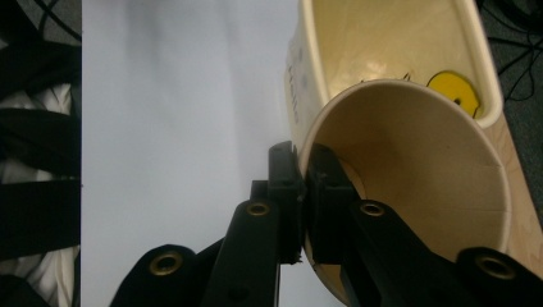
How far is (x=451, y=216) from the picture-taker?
0.383ft

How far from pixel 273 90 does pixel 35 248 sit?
12.85 inches

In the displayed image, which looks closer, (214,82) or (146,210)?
(146,210)

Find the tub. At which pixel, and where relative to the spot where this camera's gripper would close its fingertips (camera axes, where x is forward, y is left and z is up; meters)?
(386, 44), offset (0.224, -0.131, 0.139)

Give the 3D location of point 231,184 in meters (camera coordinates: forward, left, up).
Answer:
(0.341, 0.049, -0.039)

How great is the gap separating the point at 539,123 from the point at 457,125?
5.016 feet

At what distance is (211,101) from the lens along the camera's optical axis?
0.36m

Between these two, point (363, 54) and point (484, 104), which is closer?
point (484, 104)

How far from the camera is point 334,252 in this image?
0.260ft

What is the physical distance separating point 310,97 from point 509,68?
144.8 centimetres

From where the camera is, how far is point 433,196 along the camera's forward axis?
133mm

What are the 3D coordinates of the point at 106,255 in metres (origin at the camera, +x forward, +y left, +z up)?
(0.308, 0.183, -0.114)

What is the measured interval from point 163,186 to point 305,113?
0.19m

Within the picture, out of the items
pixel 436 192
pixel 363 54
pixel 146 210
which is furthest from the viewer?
pixel 363 54

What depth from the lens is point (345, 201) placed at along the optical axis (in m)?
0.07

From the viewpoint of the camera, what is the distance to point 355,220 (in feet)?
0.22

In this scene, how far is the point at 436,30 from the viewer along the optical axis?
28.9cm

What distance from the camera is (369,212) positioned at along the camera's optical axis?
7.1cm
